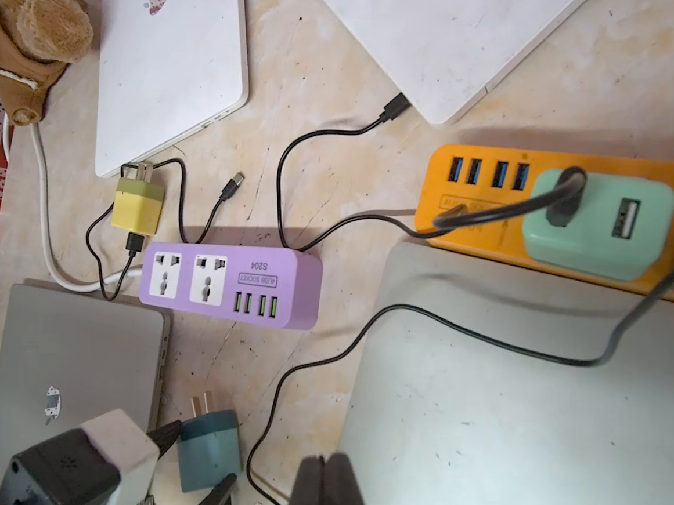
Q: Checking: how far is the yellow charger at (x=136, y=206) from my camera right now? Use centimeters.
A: Close to 35.2 cm.
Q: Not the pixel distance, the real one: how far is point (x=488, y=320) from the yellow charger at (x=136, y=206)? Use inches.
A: I get 12.2 in.
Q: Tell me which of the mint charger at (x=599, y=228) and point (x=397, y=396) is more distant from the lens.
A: Point (x=397, y=396), it's more distant.
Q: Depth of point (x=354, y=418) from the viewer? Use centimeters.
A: Around 23.0 cm.
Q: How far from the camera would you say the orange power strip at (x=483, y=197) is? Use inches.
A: 7.9 in.
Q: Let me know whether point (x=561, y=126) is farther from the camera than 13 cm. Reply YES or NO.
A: YES
